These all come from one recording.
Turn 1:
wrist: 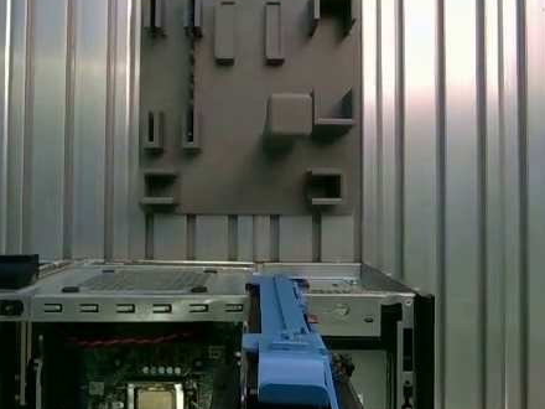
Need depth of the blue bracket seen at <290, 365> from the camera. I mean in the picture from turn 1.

It's about 136 millimeters away.

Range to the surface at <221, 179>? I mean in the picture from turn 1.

Roughly 457 millimeters from the viewpoint.

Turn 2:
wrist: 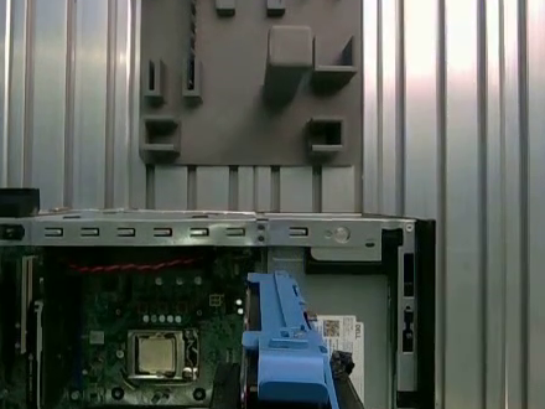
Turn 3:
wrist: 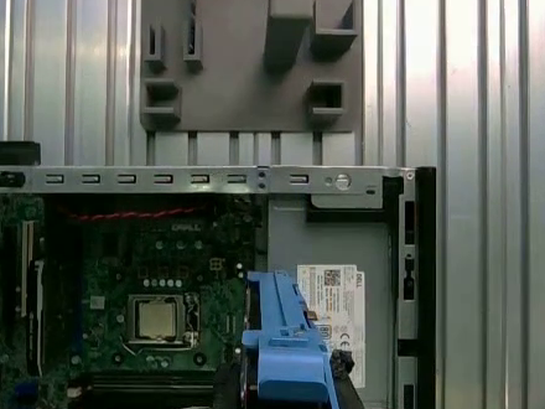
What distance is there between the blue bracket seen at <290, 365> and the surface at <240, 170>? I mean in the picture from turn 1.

Just about 333 millimeters.

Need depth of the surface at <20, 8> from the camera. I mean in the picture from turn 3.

The depth is 454 millimeters.

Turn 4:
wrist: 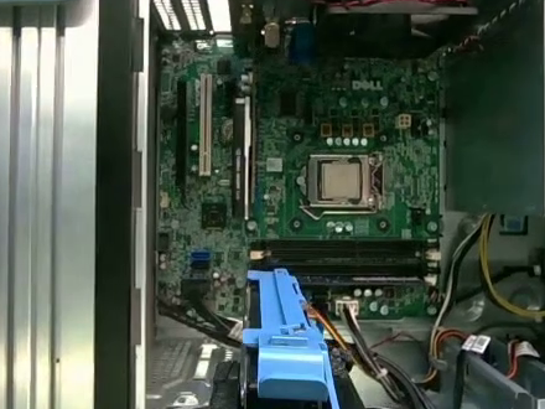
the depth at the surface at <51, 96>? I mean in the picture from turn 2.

Its depth is about 455 millimeters.

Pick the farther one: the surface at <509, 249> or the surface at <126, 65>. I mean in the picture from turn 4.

I'd go with the surface at <509, 249>.

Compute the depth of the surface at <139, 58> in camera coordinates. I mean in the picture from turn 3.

Depth: 458 millimeters.

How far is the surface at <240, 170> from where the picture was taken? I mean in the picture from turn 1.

The surface at <240, 170> sits about 459 millimeters away.

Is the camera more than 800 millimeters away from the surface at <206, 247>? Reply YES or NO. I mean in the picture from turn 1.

NO

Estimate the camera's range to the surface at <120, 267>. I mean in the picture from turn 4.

Around 265 millimeters.

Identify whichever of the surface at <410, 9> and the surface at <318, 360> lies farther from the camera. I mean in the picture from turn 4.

The farther one is the surface at <410, 9>.

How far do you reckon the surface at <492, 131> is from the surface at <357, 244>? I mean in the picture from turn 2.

Around 255 millimeters.

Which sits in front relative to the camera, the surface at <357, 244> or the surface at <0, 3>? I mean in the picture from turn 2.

The surface at <357, 244>, it seems.

